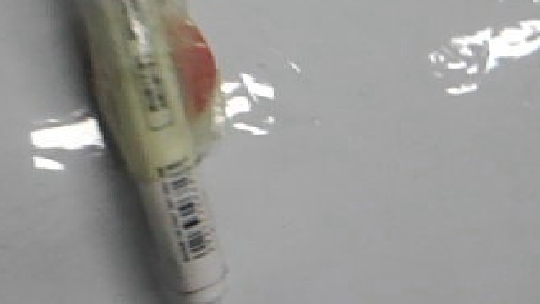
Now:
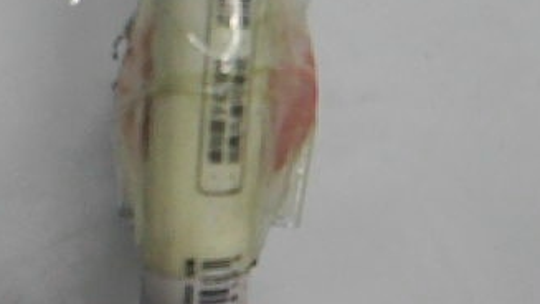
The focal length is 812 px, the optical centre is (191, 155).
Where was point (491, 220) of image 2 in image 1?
[398, 238]
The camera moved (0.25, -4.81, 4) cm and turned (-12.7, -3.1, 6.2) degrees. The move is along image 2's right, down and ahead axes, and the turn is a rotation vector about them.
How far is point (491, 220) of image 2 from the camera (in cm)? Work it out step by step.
Same point in image 1: (398, 238)
Lens distortion: small
Corrected for the turn = (398, 238) rotated by (12.7, 3.1, -6.2) degrees = (445, 32)
Shift in y = 32 - 220 = -188 px
Pixels from centre = 32 - 155 = -123 px
Depth = (focal length * move down - pixels from centre * move ahead) / shift = (812 * (-4.81) - (-123) * 4) / (-188) = (-3905.72 - (-492)) / (-188) = -3413.72 / (-188) = 18.2 cm
